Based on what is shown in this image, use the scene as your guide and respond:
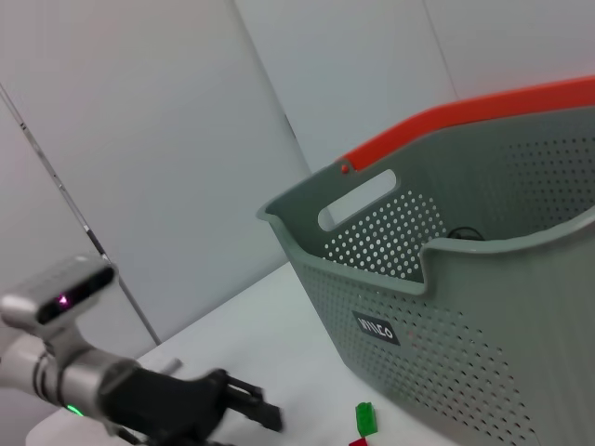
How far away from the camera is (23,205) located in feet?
2.711

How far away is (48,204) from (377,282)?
0.627 meters

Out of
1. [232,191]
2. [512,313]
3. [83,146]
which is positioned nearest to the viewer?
[512,313]

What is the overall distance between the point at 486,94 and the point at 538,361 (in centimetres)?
36.3

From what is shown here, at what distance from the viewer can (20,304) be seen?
46.4cm

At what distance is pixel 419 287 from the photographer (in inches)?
13.84

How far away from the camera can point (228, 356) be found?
2.492 ft

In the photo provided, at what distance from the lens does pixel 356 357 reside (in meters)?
0.530

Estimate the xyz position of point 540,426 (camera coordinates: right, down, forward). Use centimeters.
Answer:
(14.0, 11.9, 33.5)

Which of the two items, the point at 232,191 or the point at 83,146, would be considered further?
the point at 232,191

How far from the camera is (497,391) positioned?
35.1 centimetres

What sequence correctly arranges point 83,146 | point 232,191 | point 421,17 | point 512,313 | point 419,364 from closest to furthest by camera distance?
point 512,313 < point 419,364 < point 421,17 < point 83,146 < point 232,191

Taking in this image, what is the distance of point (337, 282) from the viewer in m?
0.463

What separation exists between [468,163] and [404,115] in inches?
5.23

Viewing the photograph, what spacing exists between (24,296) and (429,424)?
0.347m

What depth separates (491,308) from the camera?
0.311 meters

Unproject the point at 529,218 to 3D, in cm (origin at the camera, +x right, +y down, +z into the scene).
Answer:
(23.7, -0.7, 59.6)

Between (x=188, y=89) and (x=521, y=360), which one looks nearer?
(x=521, y=360)

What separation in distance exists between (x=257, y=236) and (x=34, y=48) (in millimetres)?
440

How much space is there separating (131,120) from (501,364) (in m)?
0.705

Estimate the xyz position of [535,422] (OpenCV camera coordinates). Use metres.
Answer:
(0.138, 0.117, 0.337)

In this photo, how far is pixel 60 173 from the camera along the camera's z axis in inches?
33.14

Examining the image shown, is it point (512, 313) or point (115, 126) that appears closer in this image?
point (512, 313)
